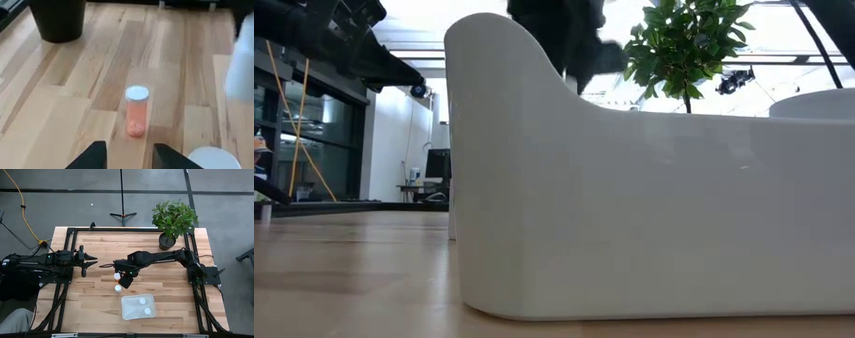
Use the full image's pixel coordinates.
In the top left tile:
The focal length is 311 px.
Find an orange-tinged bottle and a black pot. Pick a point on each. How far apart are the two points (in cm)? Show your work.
Orange-tinged bottle: at (136, 111), depth ≈ 35.2 cm
Black pot: at (57, 5), depth ≈ 51.8 cm
Gap across the image ≈ 20.9 cm
Depth gap = 51.8 - 35.2 = 16.6 cm
Straight-line distance = √(gap across the image² + depth gap²) = √(20.9² + 16.6²) = 26.7 cm
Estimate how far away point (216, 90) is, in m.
0.45
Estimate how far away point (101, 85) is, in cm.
46.7
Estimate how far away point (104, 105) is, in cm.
43.0
